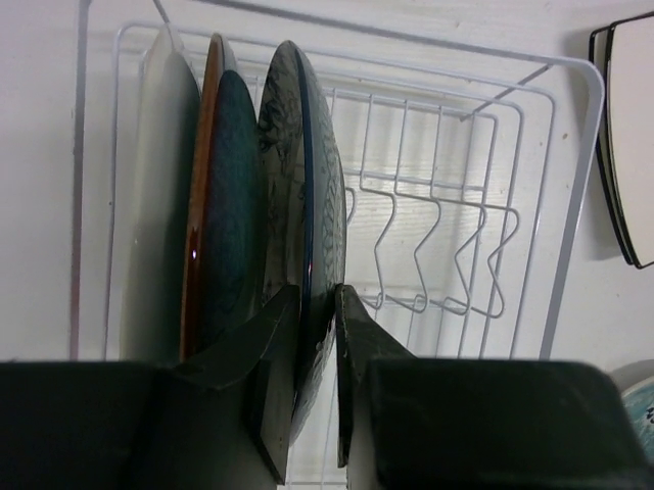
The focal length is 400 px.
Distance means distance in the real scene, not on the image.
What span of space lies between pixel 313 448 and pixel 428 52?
1.224 feet

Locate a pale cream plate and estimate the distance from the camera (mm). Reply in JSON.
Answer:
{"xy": [164, 185], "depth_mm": 157}

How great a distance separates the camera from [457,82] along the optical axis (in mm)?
344

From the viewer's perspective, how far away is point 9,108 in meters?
0.30

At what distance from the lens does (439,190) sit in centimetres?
35.6

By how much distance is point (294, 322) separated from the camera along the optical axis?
12.2cm

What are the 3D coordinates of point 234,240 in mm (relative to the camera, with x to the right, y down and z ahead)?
(-33, -3, 138)

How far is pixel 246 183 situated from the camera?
0.14 meters

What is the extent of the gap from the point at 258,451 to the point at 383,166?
0.30 m

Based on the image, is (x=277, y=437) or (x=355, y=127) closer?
(x=277, y=437)

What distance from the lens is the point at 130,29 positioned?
0.31 metres

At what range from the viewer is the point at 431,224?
36.0cm

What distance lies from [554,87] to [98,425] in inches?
16.69

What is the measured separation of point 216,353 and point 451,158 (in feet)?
1.04

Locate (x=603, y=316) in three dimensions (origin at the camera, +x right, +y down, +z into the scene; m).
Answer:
(0.276, 0.067, 0.398)

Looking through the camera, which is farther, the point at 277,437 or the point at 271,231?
the point at 271,231

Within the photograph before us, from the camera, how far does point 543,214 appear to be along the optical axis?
37.3 cm
